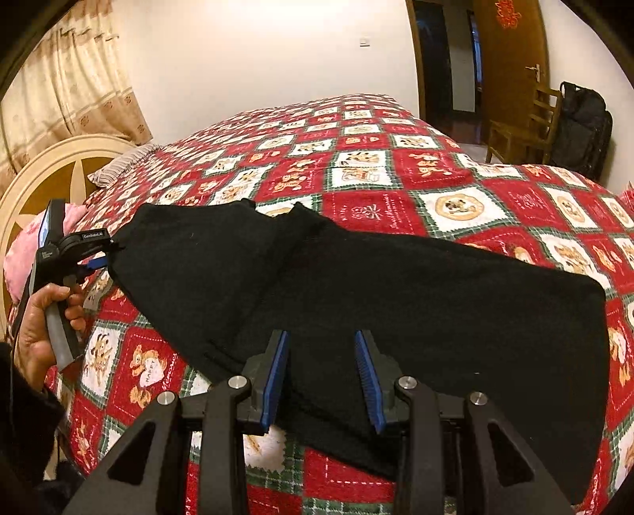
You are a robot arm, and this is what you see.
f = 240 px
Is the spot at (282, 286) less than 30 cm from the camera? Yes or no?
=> yes
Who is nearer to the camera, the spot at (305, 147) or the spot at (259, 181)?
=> spot at (259, 181)
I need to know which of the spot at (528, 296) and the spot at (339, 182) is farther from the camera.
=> spot at (339, 182)
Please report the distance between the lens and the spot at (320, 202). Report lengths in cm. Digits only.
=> 26.1
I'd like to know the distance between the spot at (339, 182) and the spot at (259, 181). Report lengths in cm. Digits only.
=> 13.6
